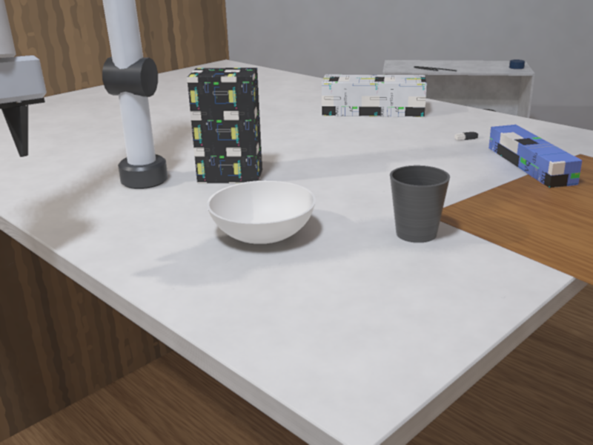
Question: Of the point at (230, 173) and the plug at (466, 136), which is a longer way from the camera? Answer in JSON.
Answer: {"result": "plug at (466, 136)"}

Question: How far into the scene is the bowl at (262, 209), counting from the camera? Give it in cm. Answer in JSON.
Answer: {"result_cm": 90}

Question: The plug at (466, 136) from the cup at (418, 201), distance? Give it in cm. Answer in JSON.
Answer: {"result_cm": 44}

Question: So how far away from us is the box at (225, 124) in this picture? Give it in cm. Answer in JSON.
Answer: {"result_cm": 99}

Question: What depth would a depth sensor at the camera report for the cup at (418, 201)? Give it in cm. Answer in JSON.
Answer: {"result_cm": 79}

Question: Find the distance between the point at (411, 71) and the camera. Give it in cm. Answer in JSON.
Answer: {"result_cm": 268}

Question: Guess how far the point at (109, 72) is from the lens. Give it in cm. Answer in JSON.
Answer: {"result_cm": 95}

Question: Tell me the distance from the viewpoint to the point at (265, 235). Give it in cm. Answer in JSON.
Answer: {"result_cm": 80}

